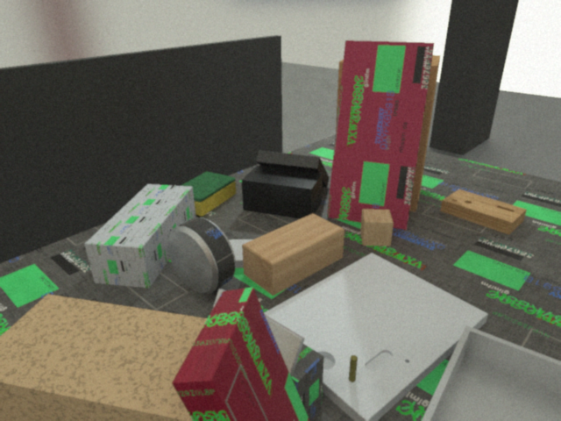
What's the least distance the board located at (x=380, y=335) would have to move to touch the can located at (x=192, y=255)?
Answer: ~0.057 m
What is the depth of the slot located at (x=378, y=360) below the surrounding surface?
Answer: ~0.003 m
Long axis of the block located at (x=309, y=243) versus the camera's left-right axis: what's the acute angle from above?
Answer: ~41 degrees
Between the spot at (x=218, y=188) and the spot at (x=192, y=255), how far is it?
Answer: ~0.234 m
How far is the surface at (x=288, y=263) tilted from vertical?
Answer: ~0 degrees
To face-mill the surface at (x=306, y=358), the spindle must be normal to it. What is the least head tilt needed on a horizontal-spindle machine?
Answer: ~90 degrees
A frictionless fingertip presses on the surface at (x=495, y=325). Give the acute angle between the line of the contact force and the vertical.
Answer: ~0 degrees
